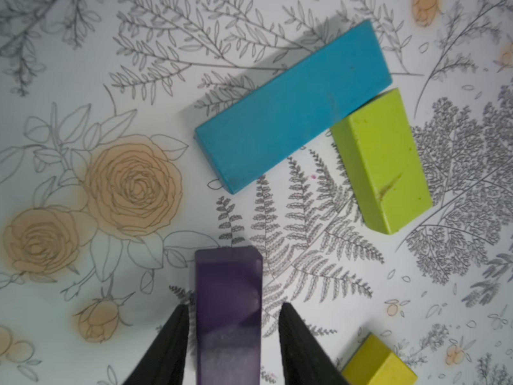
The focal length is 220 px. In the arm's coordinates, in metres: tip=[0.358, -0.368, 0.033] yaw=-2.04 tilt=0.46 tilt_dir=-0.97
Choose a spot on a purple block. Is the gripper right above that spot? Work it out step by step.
Purple block: at (228, 268)
Spot straight below the gripper: (230, 313)
Offset right in the picture ≈ -0.002 m
Offset up in the picture ≈ 0.021 m
Picture right, in the arm's axes = (cos(yaw), sin(yaw)) = (cos(-2.04), sin(-2.04)) = (-0.452, -0.892)
Picture up, in the arm's axes = (-sin(yaw), cos(yaw)) = (0.892, -0.452)
Move = offset right · picture right + offset up · picture up = -0.002 · (-0.452, -0.892) + 0.021 · (0.892, -0.452) = (0.020, -0.008) m
Goal = tip + move = (0.358, -0.368) + (0.020, -0.008) = (0.378, -0.376) m
Distance to move = √(0.020² + (-0.008)²) = 0.022 m
Lined up (within 0.02 m)? 0.022 ≥ 0.02, so no
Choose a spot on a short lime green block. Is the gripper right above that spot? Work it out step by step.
Short lime green block: at (374, 139)
Spot straight below the gripper: (230, 313)
Offset right in the picture ≈ 0.066 m
Offset up in the picture ≈ 0.073 m
Picture right, in the arm's axes = (cos(yaw), sin(yaw)) = (cos(-2.04), sin(-2.04)) = (-0.452, -0.892)
Picture up, in the arm's axes = (-sin(yaw), cos(yaw)) = (0.892, -0.452)
Move = offset right · picture right + offset up · picture up = 0.066 · (-0.452, -0.892) + 0.073 · (0.892, -0.452) = (0.035, -0.092) m
Goal = tip + move = (0.358, -0.368) + (0.035, -0.092) = (0.393, -0.460) m
Distance to move = √(0.035² + (-0.092)²) = 0.098 m
Lined up (within 0.02 m)? 0.098 ≥ 0.02, so no
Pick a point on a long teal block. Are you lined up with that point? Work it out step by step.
Long teal block: at (286, 113)
Spot straight below the gripper: (230, 313)
Offset right in the picture ≈ 0.023 m
Offset up in the picture ≈ 0.081 m
Picture right, in the arm's axes = (cos(yaw), sin(yaw)) = (cos(-2.04), sin(-2.04)) = (-0.452, -0.892)
Picture up, in the arm's axes = (-sin(yaw), cos(yaw)) = (0.892, -0.452)
Move = offset right · picture right + offset up · picture up = 0.023 · (-0.452, -0.892) + 0.081 · (0.892, -0.452) = (0.062, -0.057) m
Goal = tip + move = (0.358, -0.368) + (0.062, -0.057) = (0.420, -0.425) m
Distance to move = √(0.062² + (-0.057)²) = 0.084 m
Lined up (within 0.02 m)? 0.084 ≥ 0.02, so no
